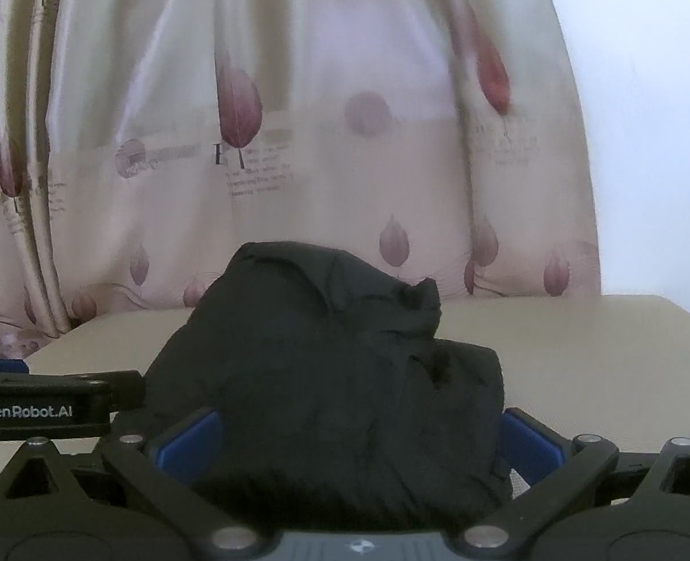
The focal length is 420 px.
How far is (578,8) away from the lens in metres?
0.612

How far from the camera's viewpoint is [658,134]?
0.631 metres

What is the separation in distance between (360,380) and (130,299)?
0.761 metres

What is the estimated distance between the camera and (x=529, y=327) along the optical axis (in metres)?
0.620

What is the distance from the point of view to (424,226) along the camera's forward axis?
2.454ft

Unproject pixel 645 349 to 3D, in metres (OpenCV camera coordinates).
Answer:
(0.421, 0.087, 0.494)

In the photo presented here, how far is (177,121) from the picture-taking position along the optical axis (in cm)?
76.9

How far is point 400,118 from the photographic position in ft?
2.313

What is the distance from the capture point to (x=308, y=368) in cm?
31.5

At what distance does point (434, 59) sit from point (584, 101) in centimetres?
28.2

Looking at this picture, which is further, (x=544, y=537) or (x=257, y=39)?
(x=257, y=39)

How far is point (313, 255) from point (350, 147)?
0.343 m

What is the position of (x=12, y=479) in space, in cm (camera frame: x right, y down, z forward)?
(-6.9, 3.8, 6.2)

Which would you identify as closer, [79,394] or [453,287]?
[79,394]

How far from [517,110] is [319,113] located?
334 mm

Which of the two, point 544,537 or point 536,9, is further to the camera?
point 536,9

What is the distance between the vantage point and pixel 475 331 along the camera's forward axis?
0.628 m

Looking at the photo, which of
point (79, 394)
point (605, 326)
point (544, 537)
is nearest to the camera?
point (544, 537)

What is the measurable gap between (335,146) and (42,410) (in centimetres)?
66.7

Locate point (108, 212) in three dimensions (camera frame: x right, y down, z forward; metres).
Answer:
(-0.509, -0.155, 0.827)

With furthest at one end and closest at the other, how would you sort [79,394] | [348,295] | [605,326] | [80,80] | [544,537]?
1. [80,80]
2. [605,326]
3. [348,295]
4. [79,394]
5. [544,537]

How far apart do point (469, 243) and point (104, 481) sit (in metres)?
0.728

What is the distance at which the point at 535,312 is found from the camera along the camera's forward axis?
0.672m
